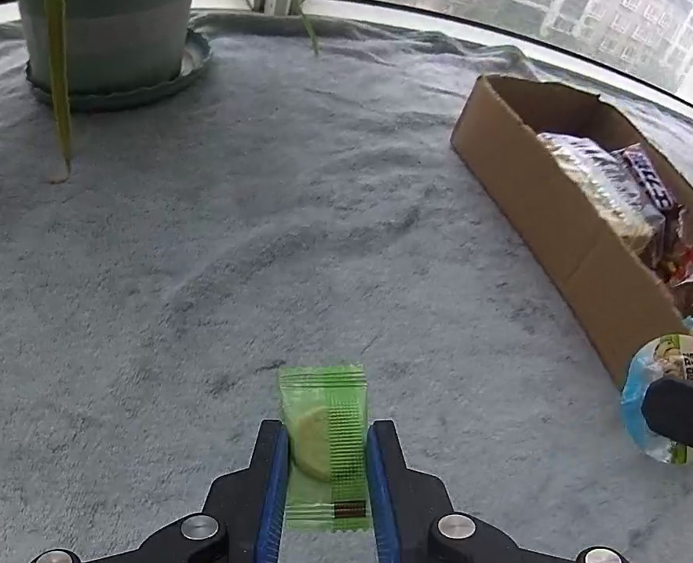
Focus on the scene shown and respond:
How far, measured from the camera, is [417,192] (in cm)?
30.9

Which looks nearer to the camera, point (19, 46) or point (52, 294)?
point (52, 294)

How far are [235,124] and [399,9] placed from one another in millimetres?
320

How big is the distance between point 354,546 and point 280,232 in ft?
0.52

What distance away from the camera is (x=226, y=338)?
0.683 ft

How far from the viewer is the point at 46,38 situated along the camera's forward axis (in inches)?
9.57

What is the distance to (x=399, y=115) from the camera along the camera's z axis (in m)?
0.36

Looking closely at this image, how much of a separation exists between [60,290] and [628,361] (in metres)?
0.30

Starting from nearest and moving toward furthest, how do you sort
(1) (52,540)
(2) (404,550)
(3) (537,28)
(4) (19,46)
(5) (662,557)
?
(2) (404,550) < (1) (52,540) < (5) (662,557) < (4) (19,46) < (3) (537,28)

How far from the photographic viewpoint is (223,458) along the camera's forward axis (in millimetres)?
174

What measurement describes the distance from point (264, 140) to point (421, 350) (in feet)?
0.57

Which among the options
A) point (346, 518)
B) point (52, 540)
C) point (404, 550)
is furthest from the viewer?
point (52, 540)

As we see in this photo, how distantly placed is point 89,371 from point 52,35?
16.4 centimetres

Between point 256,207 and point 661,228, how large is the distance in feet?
0.91

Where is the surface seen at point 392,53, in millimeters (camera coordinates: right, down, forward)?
(48, -232, 453)

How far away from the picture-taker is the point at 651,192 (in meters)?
0.30

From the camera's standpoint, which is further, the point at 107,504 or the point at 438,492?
the point at 107,504

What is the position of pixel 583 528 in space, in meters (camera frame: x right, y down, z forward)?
(0.113, 0.114, 0.186)

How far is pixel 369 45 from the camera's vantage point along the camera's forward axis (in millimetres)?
445

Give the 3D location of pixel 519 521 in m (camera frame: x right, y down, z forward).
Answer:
(0.077, 0.104, 0.184)

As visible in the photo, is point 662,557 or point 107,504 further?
point 662,557

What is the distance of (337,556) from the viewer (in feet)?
0.52

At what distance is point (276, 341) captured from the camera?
214 millimetres
